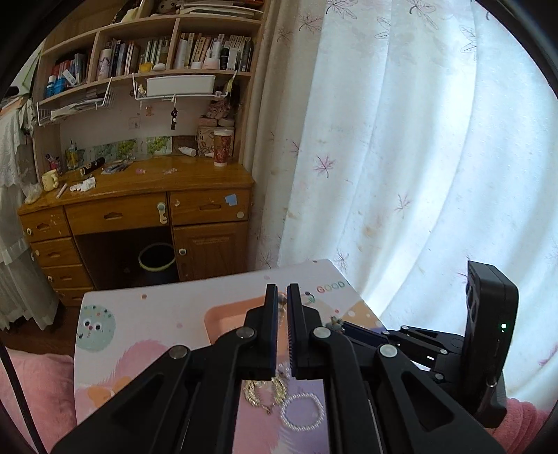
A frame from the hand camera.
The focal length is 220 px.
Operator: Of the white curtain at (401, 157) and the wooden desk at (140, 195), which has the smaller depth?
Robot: the white curtain
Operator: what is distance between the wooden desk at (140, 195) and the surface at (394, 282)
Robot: around 855 millimeters
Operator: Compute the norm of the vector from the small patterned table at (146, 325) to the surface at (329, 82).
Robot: around 656 millimeters
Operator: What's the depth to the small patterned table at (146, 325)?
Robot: around 340 millimeters
